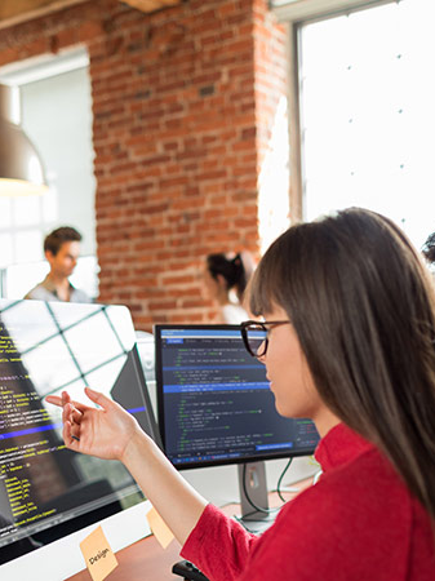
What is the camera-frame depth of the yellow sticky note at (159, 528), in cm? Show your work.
Edge pixels: (147, 512), (169, 544)
Physical size across the line of sight ≈ 7.1 cm
Size in the image = sqrt((169 - 147)^2 + (544 - 512)^2) = 39 px
Focal length ≈ 730 px
Distance = focal length * physical size / size in the image = 730 * 7.1 / 39 = 132.9 cm
